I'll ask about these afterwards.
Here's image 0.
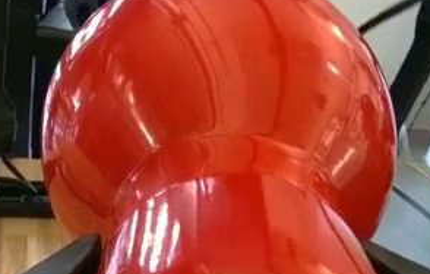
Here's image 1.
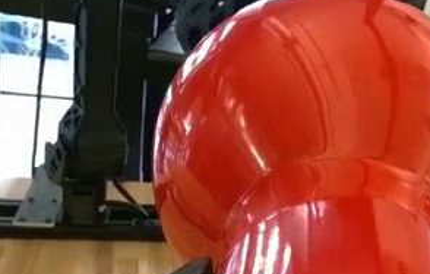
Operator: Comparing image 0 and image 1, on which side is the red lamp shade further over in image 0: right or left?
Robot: left
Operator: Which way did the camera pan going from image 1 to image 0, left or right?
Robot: right
